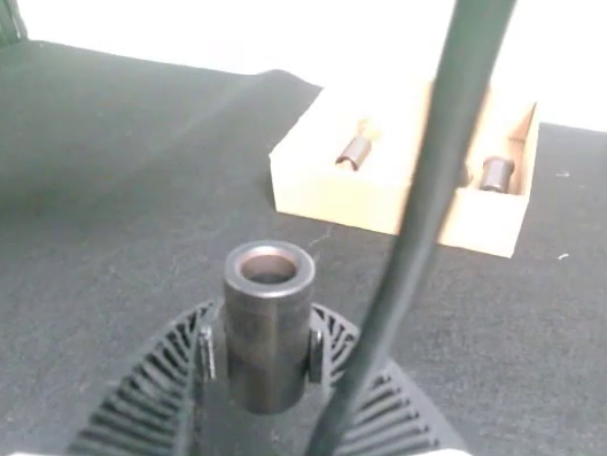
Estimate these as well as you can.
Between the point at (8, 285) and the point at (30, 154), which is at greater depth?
point at (30, 154)
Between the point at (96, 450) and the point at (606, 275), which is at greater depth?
point at (606, 275)
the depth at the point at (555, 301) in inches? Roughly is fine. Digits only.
11
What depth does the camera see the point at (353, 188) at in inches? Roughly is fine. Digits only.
12
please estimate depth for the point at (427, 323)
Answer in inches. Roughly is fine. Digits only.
10
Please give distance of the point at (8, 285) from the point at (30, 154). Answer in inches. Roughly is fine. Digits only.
6
